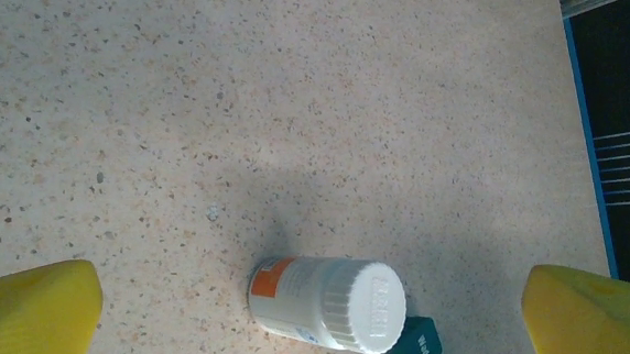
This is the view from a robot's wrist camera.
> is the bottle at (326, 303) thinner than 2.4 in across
Yes
